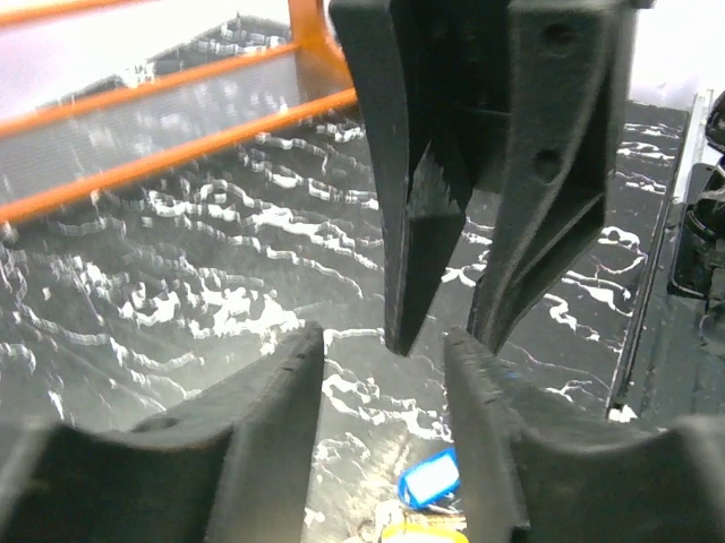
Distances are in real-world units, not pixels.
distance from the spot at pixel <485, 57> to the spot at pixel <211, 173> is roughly 417 mm
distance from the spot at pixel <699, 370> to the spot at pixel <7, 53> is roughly 793 mm
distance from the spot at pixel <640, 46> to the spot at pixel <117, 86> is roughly 679 mm
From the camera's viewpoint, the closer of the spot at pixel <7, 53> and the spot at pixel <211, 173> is the spot at pixel <211, 173>.
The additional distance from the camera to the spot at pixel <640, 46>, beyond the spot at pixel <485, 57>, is 459 mm.
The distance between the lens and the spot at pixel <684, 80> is 595 mm.
